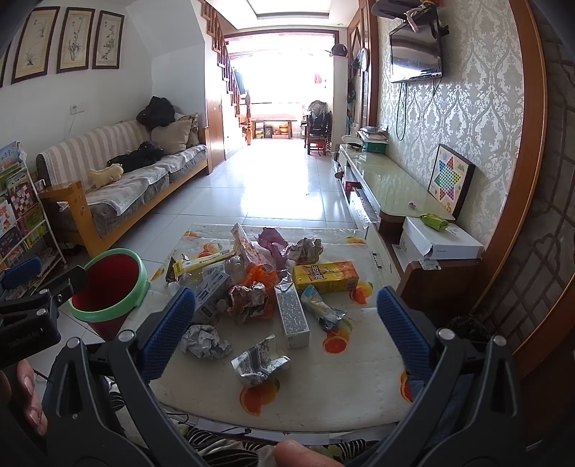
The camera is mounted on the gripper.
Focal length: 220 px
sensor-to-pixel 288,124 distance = 472 centimetres
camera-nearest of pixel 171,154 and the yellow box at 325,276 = the yellow box at 325,276
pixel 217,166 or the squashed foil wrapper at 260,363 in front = the squashed foil wrapper at 260,363
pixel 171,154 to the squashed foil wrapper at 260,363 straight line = 222 centimetres
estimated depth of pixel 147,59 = 179 centimetres
